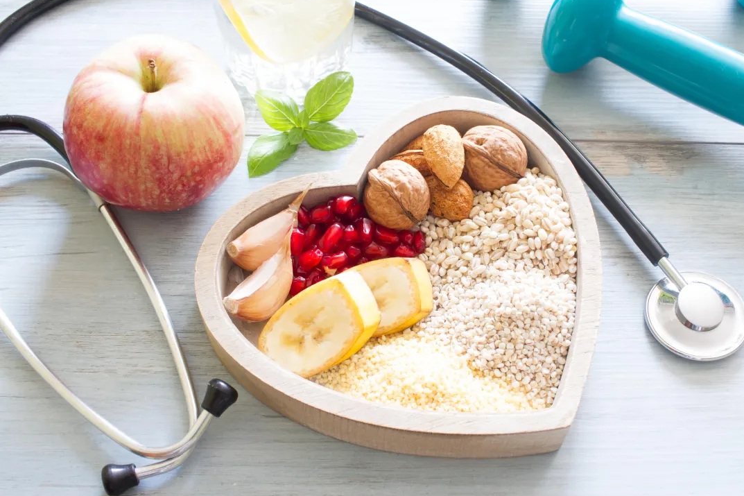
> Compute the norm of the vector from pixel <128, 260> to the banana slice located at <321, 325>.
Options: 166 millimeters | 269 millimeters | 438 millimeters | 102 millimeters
102 millimeters
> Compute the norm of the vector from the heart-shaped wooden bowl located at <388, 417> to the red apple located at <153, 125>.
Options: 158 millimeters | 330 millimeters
158 millimeters
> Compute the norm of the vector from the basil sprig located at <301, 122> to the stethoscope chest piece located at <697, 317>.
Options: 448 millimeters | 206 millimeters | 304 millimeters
206 millimeters
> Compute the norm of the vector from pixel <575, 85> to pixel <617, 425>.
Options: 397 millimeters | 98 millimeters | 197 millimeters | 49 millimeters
197 millimeters
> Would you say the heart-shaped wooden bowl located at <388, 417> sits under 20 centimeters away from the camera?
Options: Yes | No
No
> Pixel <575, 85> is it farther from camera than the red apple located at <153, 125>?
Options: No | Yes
Yes
